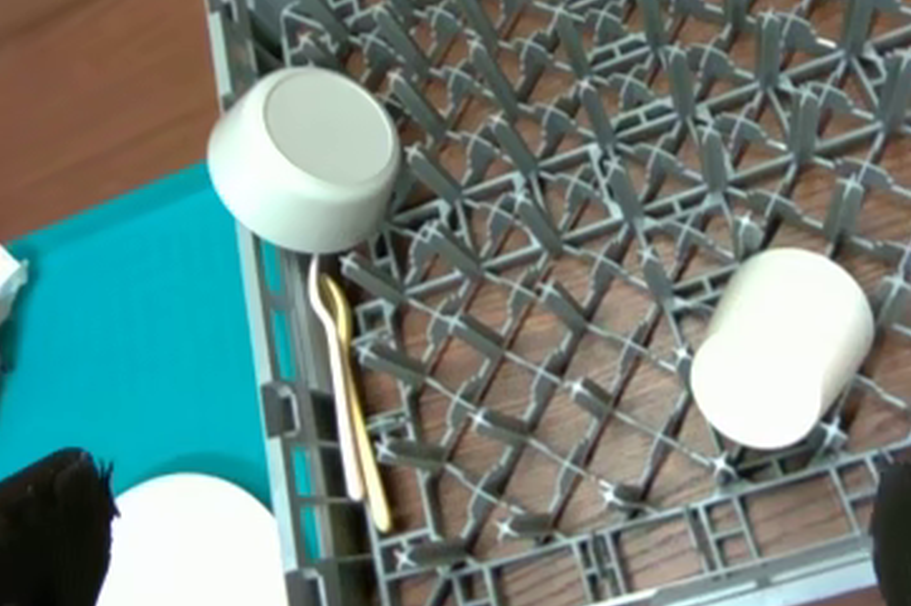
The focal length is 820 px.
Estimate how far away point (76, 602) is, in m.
0.09
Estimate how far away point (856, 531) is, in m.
0.41
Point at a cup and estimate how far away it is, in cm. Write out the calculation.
Pixel: (783, 347)
Endpoints: (714, 316), (852, 385)
Size in pixels = √((852 − 714)² + (385 − 316)²) = 154 px
True size ≈ 6.8 cm
Depth = focal length × true size ÷ size in pixels = 820 × 6.8 ÷ 154 = 36.2 cm
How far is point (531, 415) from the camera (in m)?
0.48
